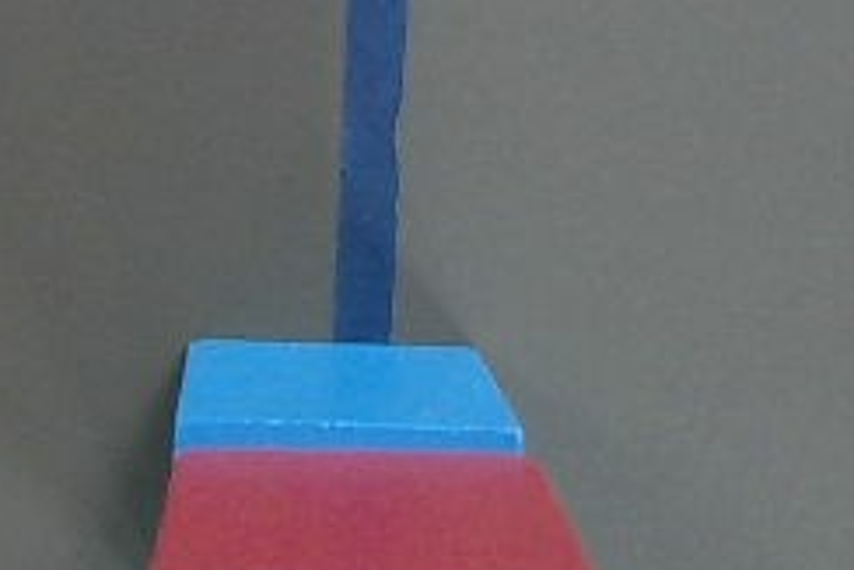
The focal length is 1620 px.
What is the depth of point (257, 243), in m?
0.271
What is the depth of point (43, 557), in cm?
27.4
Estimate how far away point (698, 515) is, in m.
0.276
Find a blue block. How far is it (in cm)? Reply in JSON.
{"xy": [250, 393], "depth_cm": 23.9}
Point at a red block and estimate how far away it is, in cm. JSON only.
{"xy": [267, 526], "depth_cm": 19.7}
